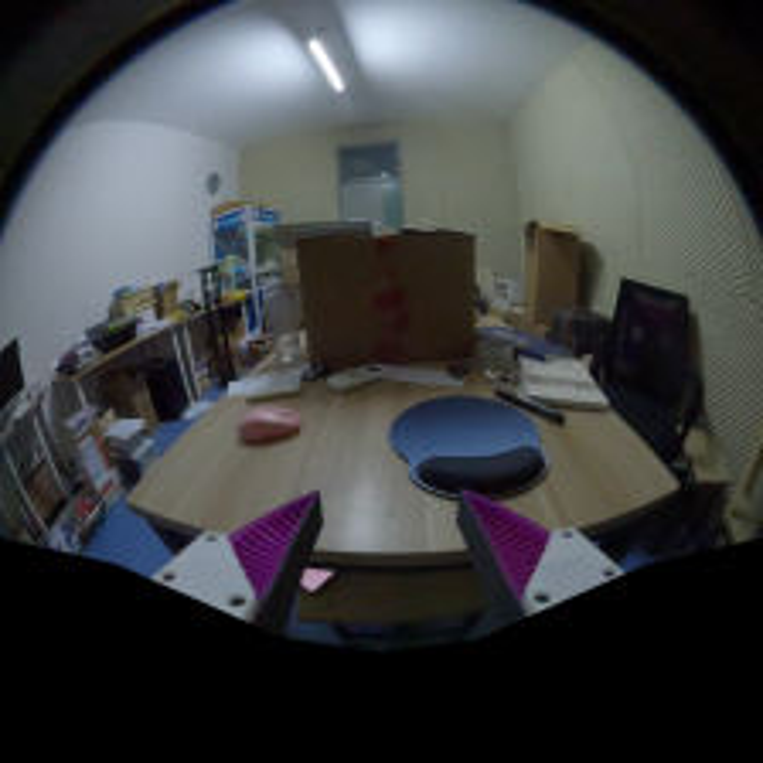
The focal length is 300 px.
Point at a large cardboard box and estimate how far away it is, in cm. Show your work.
Position in the image: (407, 298)
Edge pixels: (303, 303), (470, 294)
Size in the image = sqrt((470 - 303)^2 + (303 - 294)^2) = 167 px
Actual size ≈ 39.7 cm
Depth = focal length * actual size / size in the image = 300 * 39.7 / 167 = 71.3 cm
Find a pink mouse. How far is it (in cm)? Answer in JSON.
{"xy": [260, 424], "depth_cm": 43.9}
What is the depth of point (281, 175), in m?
3.368
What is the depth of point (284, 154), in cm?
323.6
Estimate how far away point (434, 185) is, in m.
3.276
